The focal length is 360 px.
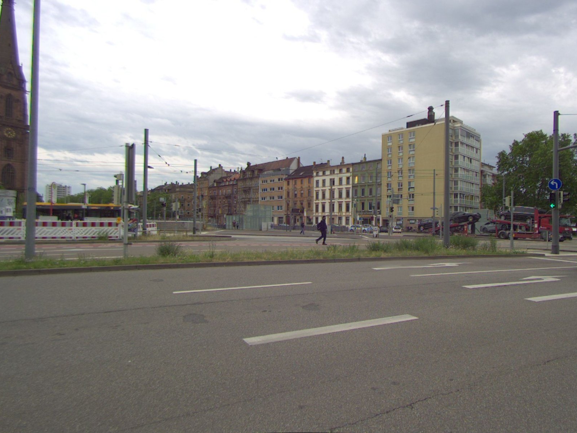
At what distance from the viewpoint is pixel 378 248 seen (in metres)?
14.9

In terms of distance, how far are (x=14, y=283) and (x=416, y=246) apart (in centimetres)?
1485

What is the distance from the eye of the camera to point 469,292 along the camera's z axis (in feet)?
23.5

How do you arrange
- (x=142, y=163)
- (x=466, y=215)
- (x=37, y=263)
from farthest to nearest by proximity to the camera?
(x=466, y=215) → (x=142, y=163) → (x=37, y=263)

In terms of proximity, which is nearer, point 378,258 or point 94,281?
point 94,281

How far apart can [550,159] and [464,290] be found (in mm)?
70783

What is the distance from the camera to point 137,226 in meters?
24.4

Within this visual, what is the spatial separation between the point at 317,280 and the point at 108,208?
38.7m

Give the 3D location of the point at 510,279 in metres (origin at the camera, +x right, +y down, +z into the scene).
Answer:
(5.64, 1.55, 8.75)

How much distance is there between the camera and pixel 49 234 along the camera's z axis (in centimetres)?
1913

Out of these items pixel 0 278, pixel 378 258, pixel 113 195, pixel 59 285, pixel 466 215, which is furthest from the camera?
pixel 466 215

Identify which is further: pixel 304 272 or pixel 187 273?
pixel 304 272

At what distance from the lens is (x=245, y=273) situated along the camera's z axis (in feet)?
28.6

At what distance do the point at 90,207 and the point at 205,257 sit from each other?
35.1 meters

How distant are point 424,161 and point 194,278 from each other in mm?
76829

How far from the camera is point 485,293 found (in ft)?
23.4

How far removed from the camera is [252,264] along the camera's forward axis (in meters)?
10.3

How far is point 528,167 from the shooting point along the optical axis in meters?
66.1

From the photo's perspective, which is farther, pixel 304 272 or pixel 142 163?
pixel 142 163

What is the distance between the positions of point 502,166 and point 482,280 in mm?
78252

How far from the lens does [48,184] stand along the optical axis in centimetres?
2371

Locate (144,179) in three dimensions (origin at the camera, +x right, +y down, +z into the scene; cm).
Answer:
(-964, -240, 2437)

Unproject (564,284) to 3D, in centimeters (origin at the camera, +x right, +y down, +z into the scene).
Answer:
(672, 159, 831)
